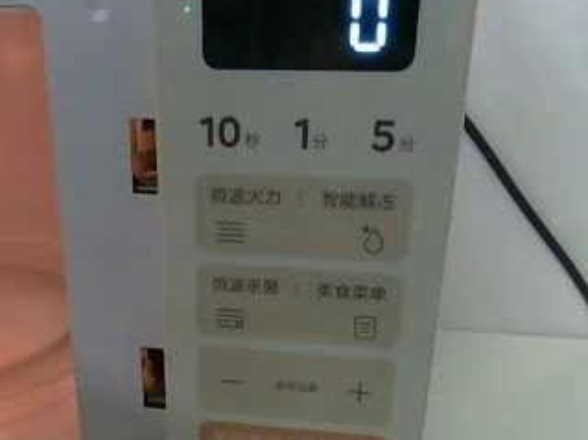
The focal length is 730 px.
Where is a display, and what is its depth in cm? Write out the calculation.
Pixel: (294, 17)
Edge pixels: (203, 19), (417, 19)
Size in the image = 417 - 203 = 214 px
Physical size ≈ 5.1 cm
Depth = focal length * physical size / size in the image = 730 * 5.1 / 214 = 17.4 cm
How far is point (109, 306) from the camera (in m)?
0.244
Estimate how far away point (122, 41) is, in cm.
20.5
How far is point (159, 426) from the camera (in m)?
0.259
